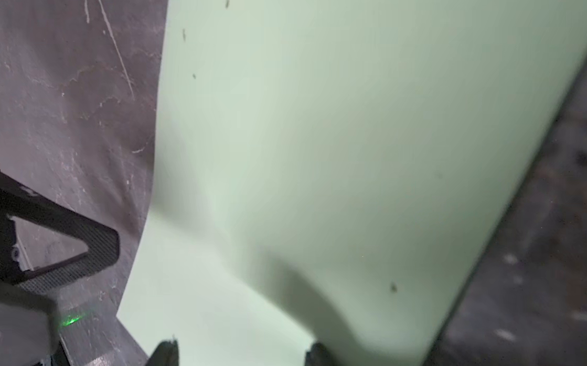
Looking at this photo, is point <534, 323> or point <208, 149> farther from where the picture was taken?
point <208, 149>
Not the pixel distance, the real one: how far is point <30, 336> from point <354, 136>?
106 mm
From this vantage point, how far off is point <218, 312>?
127 mm
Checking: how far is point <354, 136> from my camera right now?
77 mm
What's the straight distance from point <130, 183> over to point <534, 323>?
151 mm
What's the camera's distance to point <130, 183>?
159 mm
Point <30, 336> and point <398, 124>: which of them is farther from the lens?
point <30, 336>
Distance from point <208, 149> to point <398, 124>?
62 mm
